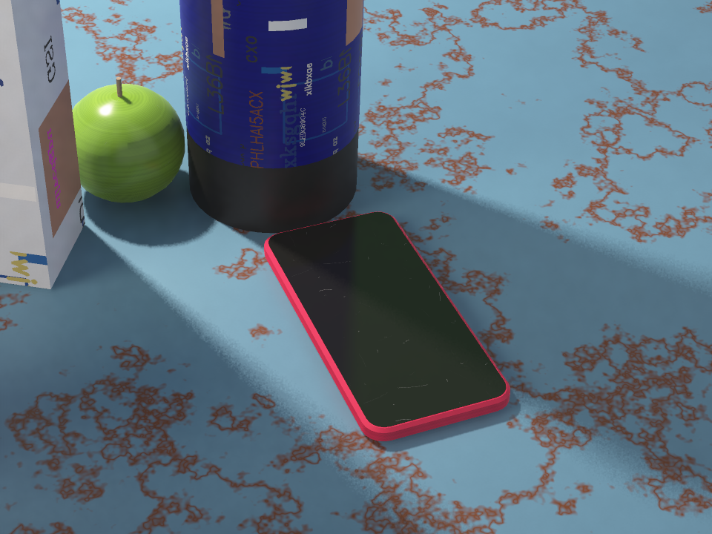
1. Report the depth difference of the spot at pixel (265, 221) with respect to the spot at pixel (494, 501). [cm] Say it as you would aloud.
thirteen centimetres
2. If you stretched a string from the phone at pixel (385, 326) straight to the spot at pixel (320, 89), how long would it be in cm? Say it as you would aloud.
twelve centimetres
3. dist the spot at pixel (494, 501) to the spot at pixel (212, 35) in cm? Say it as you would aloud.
twenty-five centimetres
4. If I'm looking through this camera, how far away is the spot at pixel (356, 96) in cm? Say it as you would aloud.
seventy centimetres
